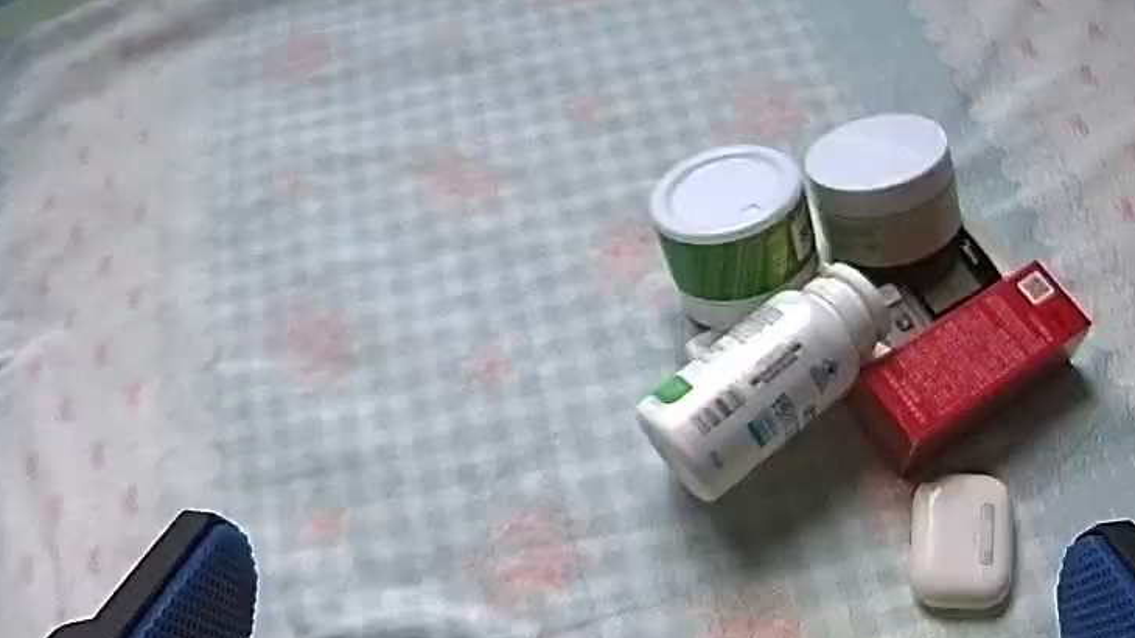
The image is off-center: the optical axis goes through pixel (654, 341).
Along the camera axes (x right, y up, z forward), how far is the white pill bottle from the camera in each direction? Give signed values in centimeters.
=> (4.1, -4.9, 36.8)
